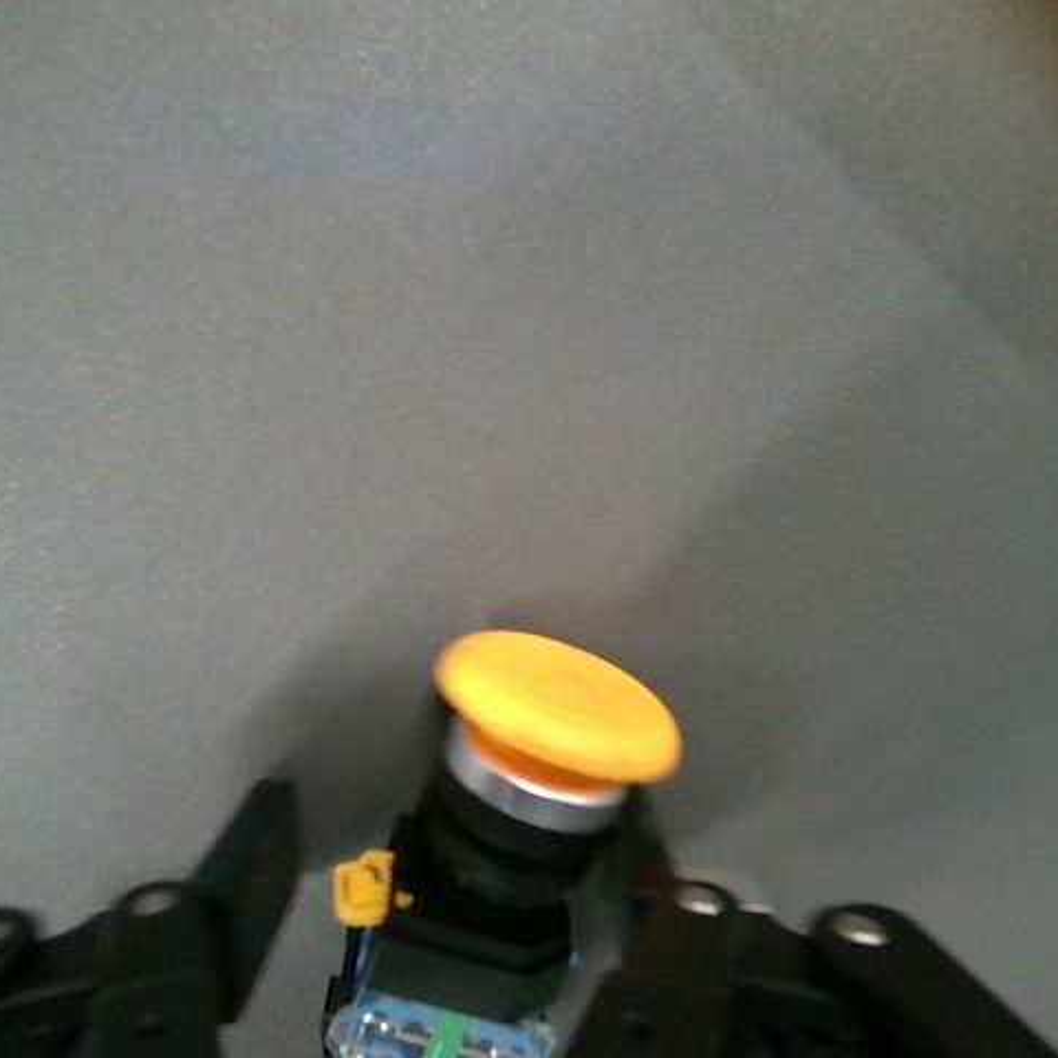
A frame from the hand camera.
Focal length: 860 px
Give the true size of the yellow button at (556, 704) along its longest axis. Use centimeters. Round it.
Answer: 4 cm
